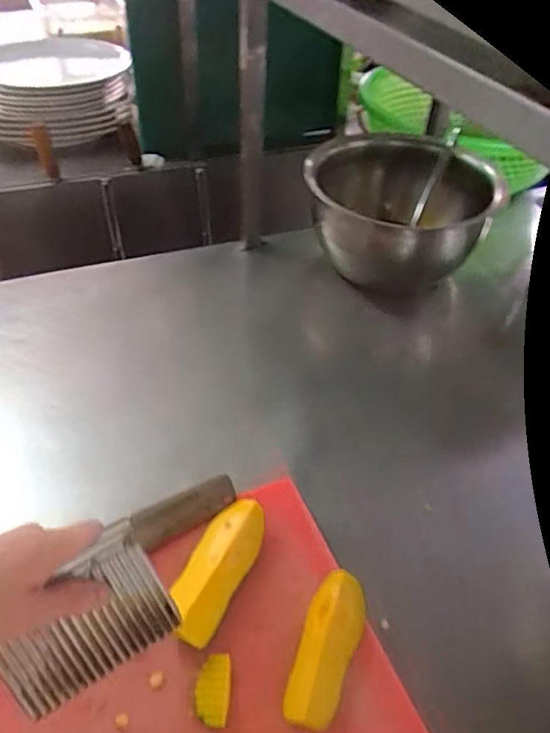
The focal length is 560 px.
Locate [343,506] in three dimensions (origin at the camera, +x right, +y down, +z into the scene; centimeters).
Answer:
(8.0, 16.4, 65.8)

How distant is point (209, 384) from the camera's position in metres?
0.85

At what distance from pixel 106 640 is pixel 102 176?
1186mm

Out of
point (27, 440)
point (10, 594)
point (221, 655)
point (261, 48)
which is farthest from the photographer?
point (261, 48)

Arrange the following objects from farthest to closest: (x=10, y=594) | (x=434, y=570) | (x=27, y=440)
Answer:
(x=27, y=440) → (x=434, y=570) → (x=10, y=594)

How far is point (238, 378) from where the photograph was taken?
0.86 metres

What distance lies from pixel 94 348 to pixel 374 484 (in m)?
0.48

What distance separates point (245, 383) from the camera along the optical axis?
0.85 m

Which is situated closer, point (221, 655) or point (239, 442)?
point (221, 655)

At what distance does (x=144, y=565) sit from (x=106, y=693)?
6.00 inches

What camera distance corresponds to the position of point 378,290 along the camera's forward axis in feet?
3.28

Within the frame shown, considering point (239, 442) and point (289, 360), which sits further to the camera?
point (289, 360)

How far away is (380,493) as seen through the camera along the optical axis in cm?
67.5

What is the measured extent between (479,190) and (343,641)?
2.831 feet

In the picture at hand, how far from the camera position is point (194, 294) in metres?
1.00

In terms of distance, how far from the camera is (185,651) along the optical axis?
50.0 cm

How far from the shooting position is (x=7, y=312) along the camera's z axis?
34.59 inches

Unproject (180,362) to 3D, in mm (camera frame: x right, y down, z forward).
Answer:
(-149, -6, 895)

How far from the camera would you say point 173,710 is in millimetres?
472

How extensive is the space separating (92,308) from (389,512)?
0.57 meters

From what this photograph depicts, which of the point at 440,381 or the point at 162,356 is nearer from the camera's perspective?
the point at 440,381

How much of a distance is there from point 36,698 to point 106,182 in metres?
1.16

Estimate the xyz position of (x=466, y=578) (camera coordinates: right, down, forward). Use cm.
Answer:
(21.2, 23.5, 62.6)
